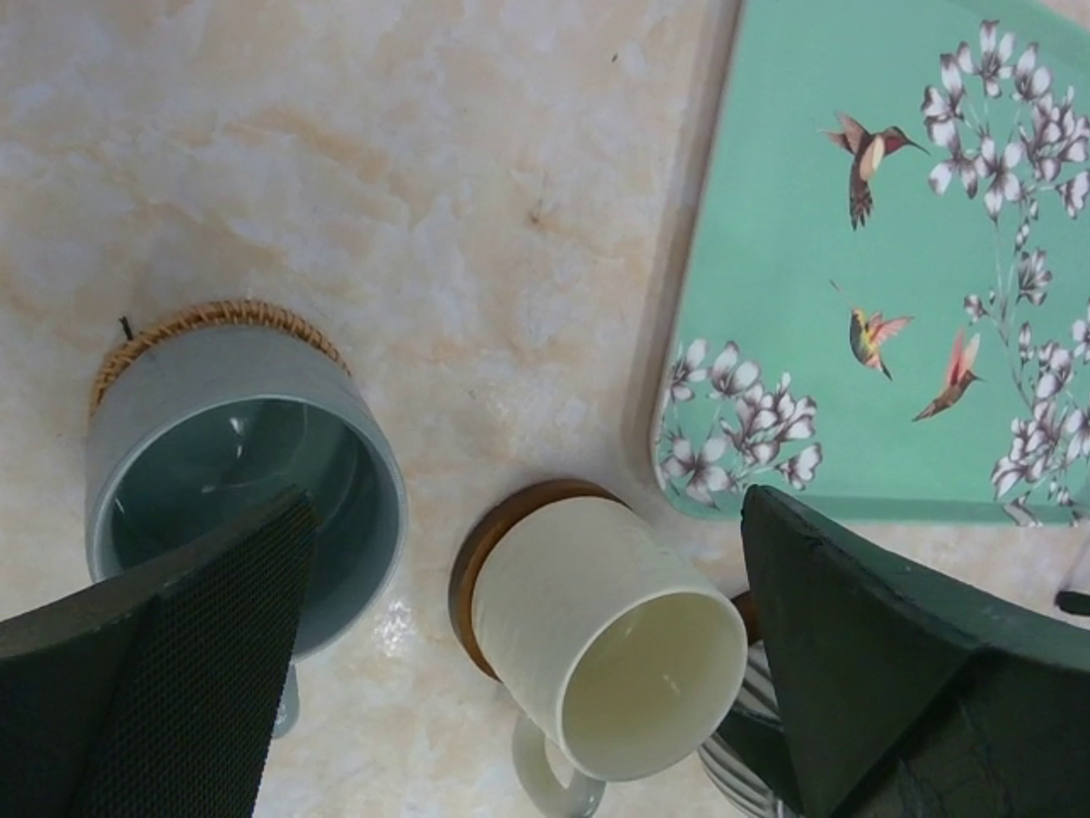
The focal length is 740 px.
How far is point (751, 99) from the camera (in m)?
0.359
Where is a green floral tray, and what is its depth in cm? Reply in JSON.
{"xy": [964, 171], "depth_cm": 43.3}
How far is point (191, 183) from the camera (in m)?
0.267
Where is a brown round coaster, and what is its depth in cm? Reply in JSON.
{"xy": [549, 493], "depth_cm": 35.8}
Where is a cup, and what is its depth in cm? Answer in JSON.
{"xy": [578, 631], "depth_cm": 28.1}
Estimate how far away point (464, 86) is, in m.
0.301
